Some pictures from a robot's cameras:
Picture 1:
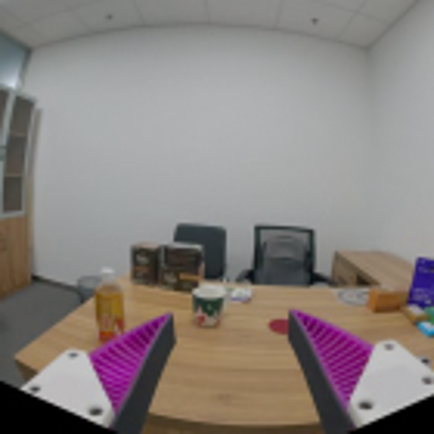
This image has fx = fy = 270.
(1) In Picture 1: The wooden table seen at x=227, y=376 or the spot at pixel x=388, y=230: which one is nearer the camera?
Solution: the wooden table seen at x=227, y=376
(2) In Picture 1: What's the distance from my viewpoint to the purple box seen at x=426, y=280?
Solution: 0.7 meters
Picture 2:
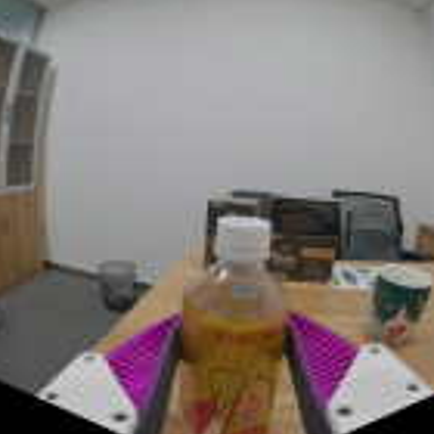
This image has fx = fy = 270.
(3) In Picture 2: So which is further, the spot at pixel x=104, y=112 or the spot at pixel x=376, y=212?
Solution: the spot at pixel x=104, y=112
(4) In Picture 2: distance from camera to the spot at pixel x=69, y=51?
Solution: 1.7 meters
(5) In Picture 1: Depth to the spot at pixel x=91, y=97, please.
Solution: 2.1 meters
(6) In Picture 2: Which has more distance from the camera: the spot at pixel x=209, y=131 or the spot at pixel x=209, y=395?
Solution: the spot at pixel x=209, y=131
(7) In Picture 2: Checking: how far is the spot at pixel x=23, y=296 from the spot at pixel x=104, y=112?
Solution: 1.5 meters
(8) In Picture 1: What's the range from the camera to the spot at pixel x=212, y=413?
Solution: 0.4 meters
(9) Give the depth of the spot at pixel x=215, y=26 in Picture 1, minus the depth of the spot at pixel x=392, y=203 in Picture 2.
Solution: 0.7 meters
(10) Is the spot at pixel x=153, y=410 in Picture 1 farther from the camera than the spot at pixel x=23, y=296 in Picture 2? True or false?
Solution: false
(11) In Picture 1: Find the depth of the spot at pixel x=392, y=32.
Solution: 1.4 meters
